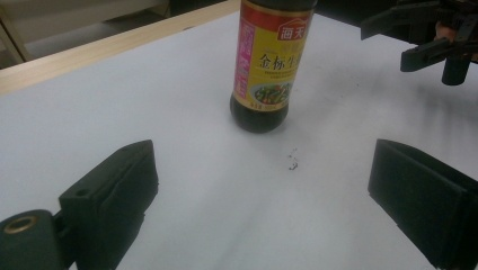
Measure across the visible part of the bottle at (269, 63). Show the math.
True size ≈ 5.5 cm
Edges: (236, 60), (296, 67)
Apparent size = √((296 - 236)² + (67 - 60)²) = 60 px
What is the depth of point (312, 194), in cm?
22.7
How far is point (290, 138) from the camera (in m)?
0.273
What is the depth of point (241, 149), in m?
0.256
